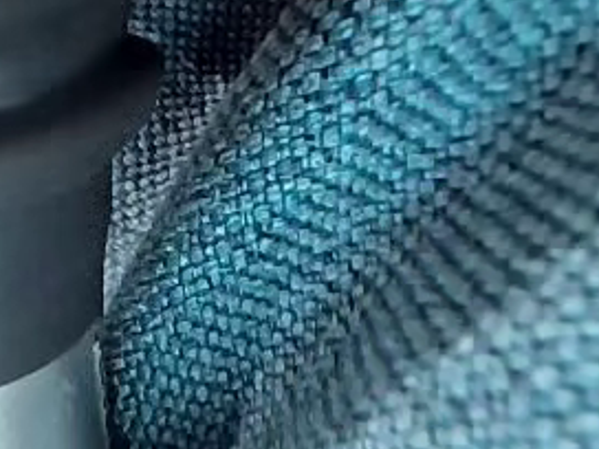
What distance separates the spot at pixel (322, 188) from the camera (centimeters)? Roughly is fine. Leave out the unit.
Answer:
8
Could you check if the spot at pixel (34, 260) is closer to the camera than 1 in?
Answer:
nope
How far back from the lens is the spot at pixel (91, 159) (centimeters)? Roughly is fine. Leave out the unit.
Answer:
6
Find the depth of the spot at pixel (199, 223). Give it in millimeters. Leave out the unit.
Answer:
79
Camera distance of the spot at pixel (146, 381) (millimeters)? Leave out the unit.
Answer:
79
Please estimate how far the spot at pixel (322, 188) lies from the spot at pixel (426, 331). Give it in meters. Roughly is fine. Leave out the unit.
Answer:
0.02
